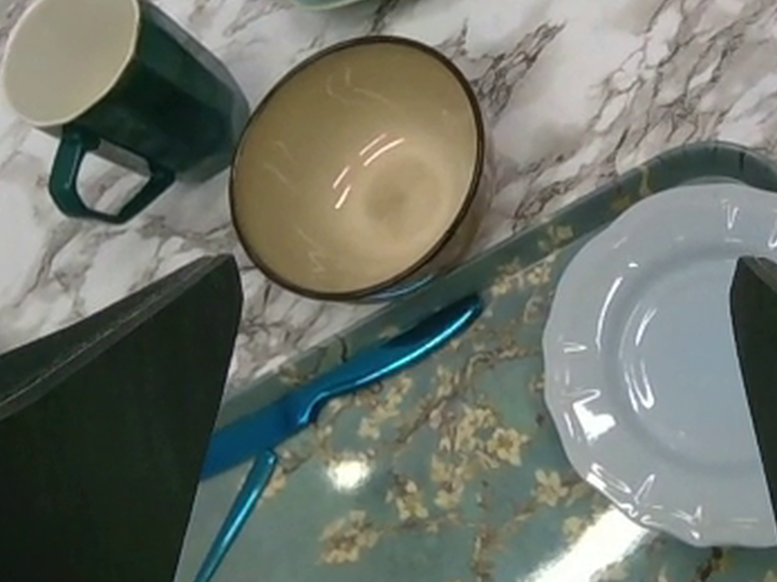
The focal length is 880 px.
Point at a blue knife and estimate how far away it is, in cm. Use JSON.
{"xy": [263, 428], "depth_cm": 43.1}
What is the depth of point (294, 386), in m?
0.431
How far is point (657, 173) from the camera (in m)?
0.408
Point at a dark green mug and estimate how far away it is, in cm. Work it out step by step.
Pixel: (104, 70)
Edge pixels: (44, 129), (200, 47)
Span in pixels = √((200 - 44)² + (129 - 47)²) = 176 px
Real span ≈ 8.7 cm
Depth = focal length · real span / span in pixels = 880 · 8.7 / 176 = 43.5 cm
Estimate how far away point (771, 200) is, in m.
0.377
